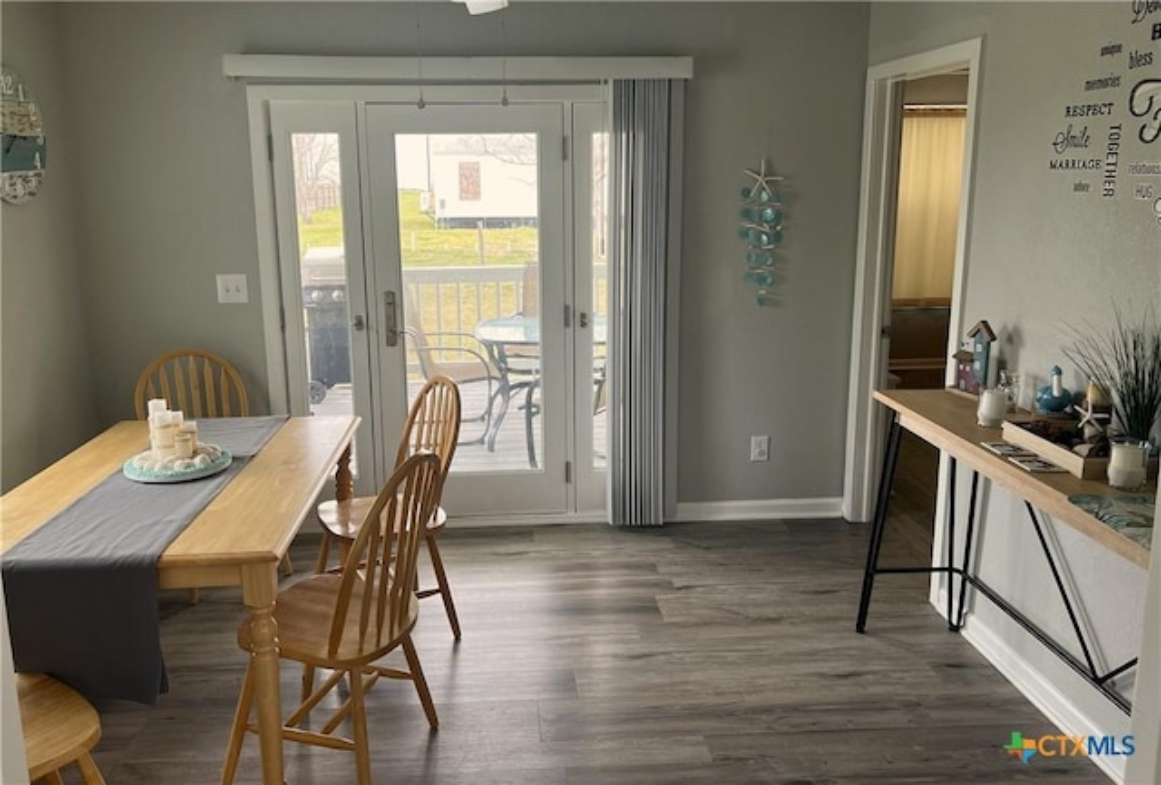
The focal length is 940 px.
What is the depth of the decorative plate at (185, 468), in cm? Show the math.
Endpoints: (122, 472), (233, 457)
Actual size ~ 32.7 cm
Size in the image = sqrt((233 - 122)**2 + (472 - 457)**2) = 112 px
Depth = focal length * actual size / size in the image = 940 * 32.7 / 112 = 274.4 cm
